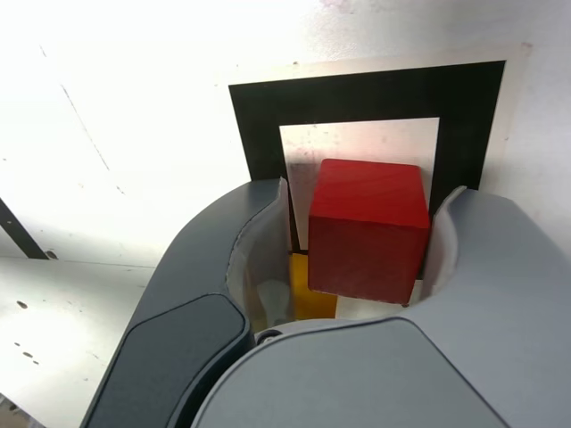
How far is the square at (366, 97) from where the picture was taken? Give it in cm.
12.9 cm
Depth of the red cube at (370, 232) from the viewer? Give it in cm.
11.7 cm
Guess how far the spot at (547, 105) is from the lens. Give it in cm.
11.7 cm
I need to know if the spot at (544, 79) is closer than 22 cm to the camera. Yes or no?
Yes
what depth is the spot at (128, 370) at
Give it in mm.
63 mm
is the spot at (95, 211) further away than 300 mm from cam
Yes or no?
No
